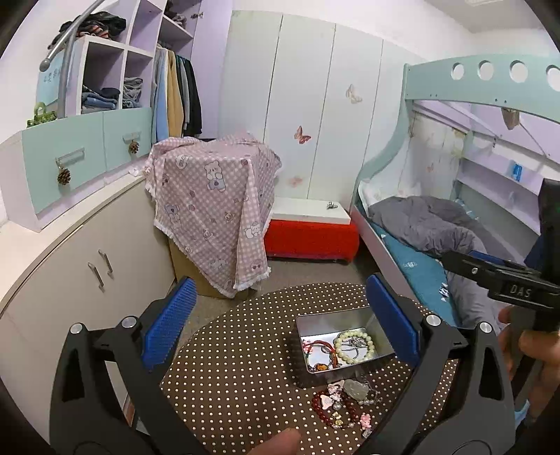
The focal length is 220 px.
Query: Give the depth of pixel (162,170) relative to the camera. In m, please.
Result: 0.820 metres
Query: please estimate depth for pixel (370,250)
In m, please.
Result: 1.329 metres
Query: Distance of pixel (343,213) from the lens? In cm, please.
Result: 152.0 centimetres
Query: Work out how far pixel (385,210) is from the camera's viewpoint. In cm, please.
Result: 133.8 centimetres
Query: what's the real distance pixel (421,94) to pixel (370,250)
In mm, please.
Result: 1156 millimetres
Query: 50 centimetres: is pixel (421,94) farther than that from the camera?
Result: yes
